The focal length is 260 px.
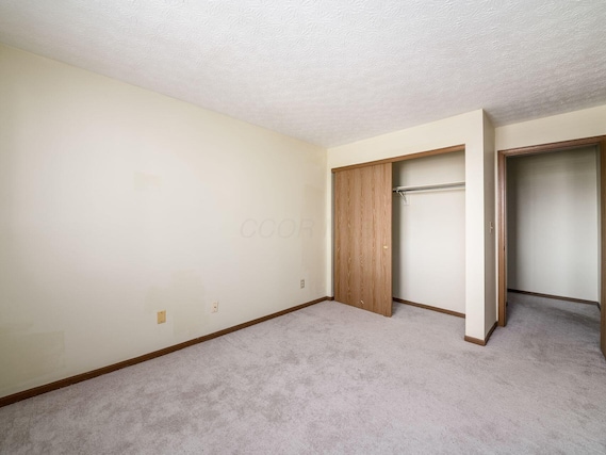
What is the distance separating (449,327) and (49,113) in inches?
168

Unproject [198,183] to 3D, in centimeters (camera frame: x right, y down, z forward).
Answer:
(-108, -45, 270)

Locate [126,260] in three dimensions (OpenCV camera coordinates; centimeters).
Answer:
(-152, 28, 225)

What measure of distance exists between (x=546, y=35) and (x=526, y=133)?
5.64 ft

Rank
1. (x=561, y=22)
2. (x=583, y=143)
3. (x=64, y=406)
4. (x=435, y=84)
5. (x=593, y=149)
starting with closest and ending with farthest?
1. (x=561, y=22)
2. (x=64, y=406)
3. (x=435, y=84)
4. (x=583, y=143)
5. (x=593, y=149)

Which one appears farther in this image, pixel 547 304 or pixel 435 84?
pixel 547 304

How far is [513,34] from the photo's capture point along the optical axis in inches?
61.8

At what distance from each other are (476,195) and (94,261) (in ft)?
11.7

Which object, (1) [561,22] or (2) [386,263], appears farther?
(2) [386,263]

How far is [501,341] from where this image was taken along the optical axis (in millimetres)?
2652

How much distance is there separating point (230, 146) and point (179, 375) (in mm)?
2286

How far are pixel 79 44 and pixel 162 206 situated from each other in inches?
49.5

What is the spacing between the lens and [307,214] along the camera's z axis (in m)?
3.85

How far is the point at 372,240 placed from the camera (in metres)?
3.62

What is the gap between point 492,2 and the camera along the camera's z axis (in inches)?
53.2

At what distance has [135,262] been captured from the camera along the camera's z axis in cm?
230

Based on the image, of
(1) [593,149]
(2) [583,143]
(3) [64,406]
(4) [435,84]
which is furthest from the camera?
(1) [593,149]

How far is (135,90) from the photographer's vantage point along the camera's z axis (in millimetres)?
2297

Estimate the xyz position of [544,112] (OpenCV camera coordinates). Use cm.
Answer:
(254, -121, 267)

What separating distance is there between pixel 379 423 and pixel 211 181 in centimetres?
255

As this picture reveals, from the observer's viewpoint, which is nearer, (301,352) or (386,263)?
(301,352)

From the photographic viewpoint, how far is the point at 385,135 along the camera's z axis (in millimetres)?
3460

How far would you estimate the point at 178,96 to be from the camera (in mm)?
2470
